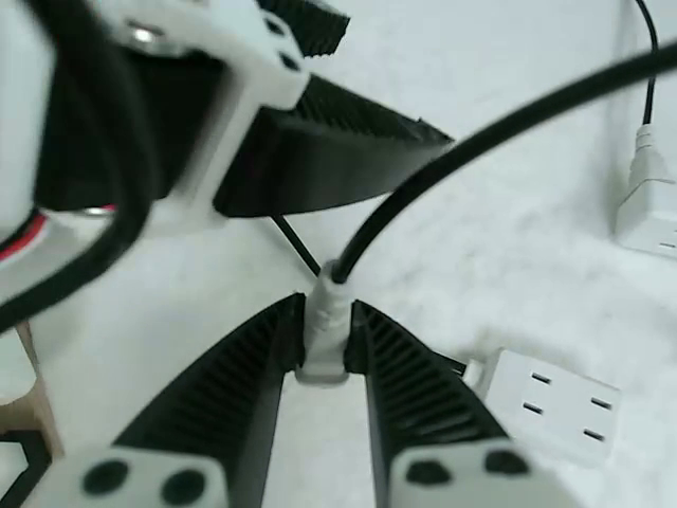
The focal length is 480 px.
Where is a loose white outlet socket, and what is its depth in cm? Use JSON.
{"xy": [555, 405], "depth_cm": 18.2}
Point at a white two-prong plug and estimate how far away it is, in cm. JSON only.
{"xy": [323, 344], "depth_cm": 12.5}
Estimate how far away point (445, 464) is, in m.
0.076
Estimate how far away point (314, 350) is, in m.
0.127
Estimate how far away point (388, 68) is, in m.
0.265
